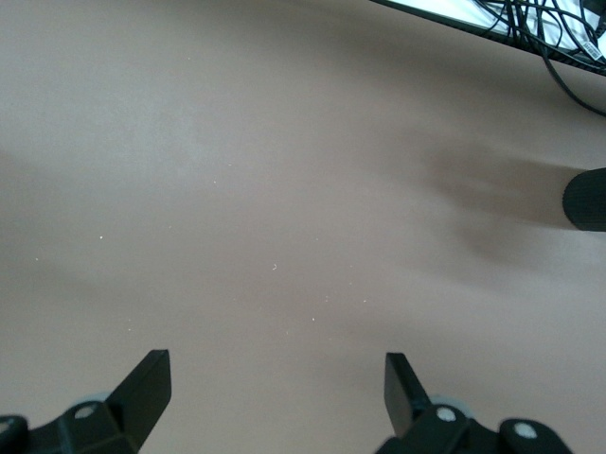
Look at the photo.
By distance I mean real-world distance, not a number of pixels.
Measure the straight-line distance from the spot at pixel <204, 341> to the spot at pixel <344, 286>. Use a full sentence.
=> Measured in 3D, the distance from the spot at pixel <204, 341> to the spot at pixel <344, 286> is 23.2 cm.
Tell me the distance between the camera and the spot at pixel <228, 142>. Use a full sentence.
=> Judging by eye, the spot at pixel <228, 142> is 55.5 cm from the camera.
Where along the depth axis is the spot at pixel <204, 341>, counting from the camera? Use a full sentence.
=> From the lens, the spot at pixel <204, 341> is about 56.5 cm away.
Depth estimate for the spot at pixel <440, 356>, please. Use a full sentence.
=> From where the picture was taken, the spot at pixel <440, 356> is about 57.5 cm away.
